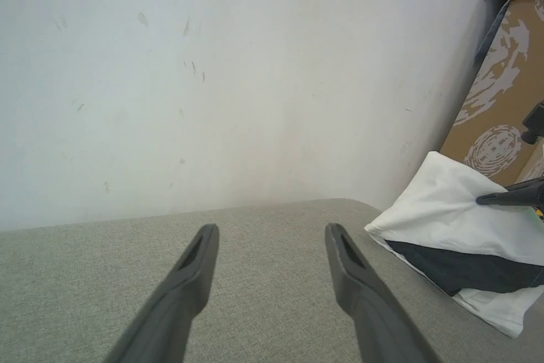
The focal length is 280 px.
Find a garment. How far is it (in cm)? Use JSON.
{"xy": [434, 219], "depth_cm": 39.0}
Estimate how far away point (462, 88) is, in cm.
97.4
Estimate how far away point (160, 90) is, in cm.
44.1
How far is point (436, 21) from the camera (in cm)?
74.6
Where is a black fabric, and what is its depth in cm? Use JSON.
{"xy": [458, 270], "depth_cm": 35.7}
